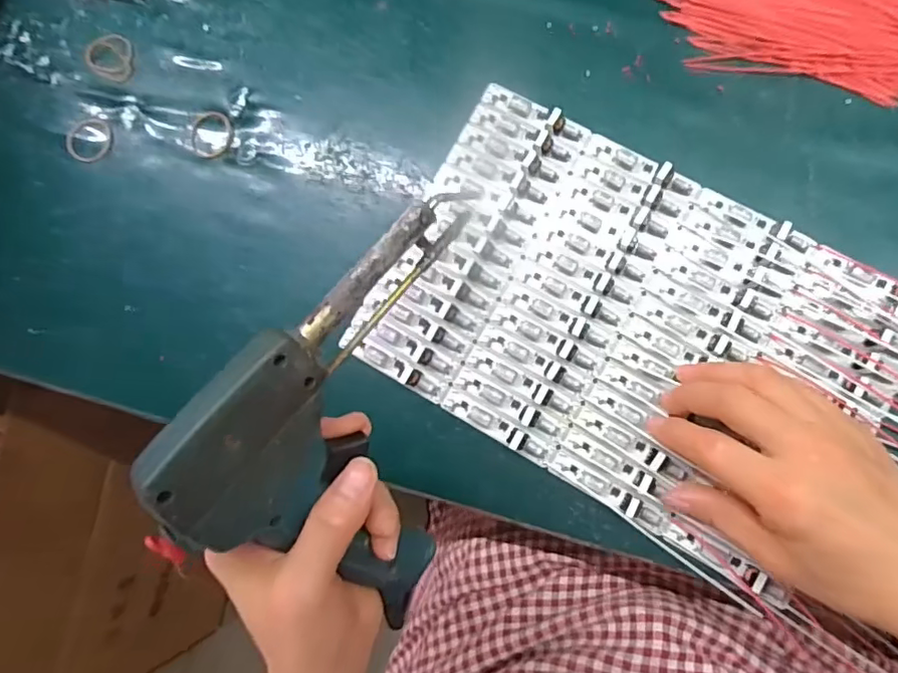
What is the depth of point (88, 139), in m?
0.389
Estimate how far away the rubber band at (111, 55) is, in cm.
39.7
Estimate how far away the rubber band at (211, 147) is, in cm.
38.4
